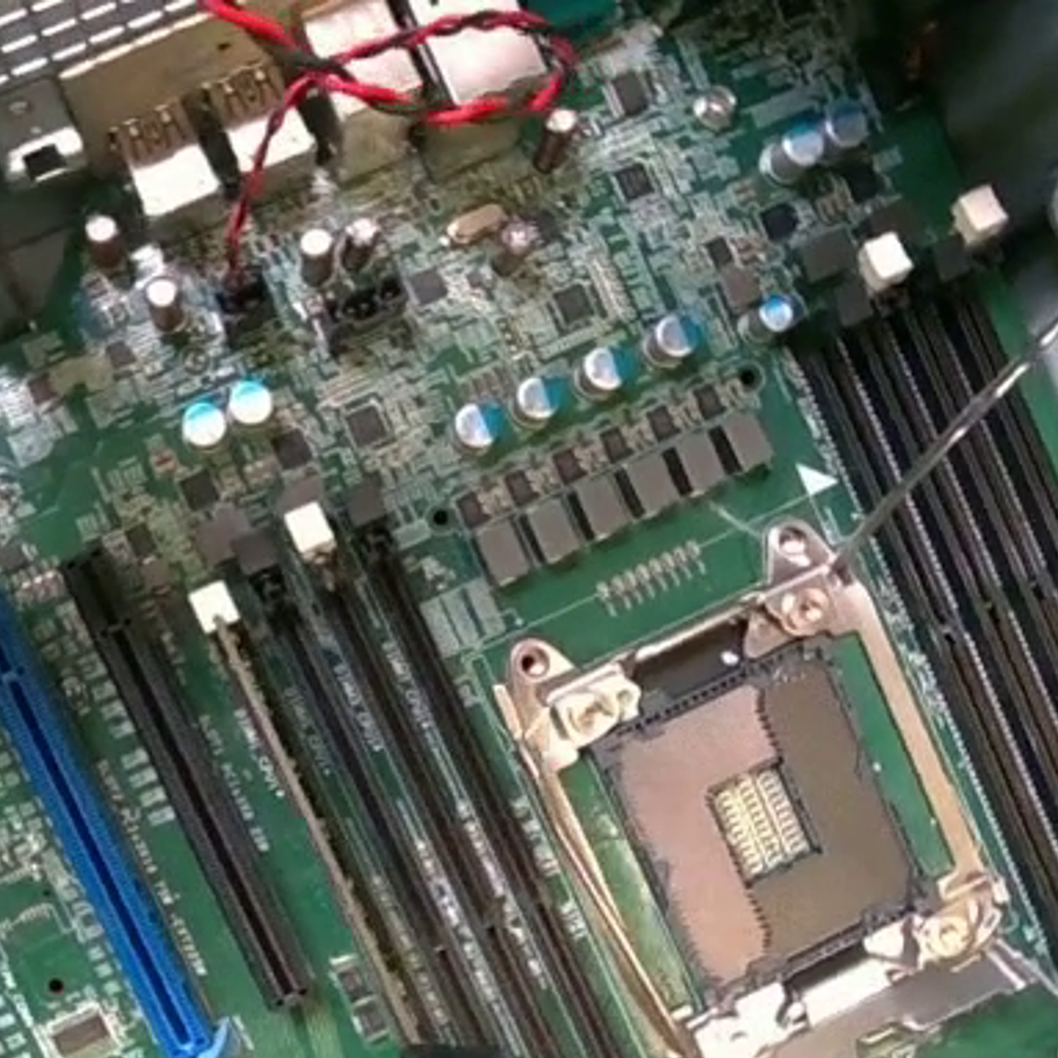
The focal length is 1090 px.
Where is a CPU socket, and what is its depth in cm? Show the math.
Pixel: (763, 802)
Opposite edges: (583, 906), (939, 746)
Size in the image = √((939 − 583)² + (906 − 746)²) = 390 px
Actual size ≈ 7.8 cm
Depth = focal length × actual size ÷ size in the image = 1090 × 7.8 ÷ 390 = 21.8 cm
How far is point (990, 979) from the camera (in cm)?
20.3
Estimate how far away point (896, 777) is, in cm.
21.4
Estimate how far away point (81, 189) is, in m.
0.193
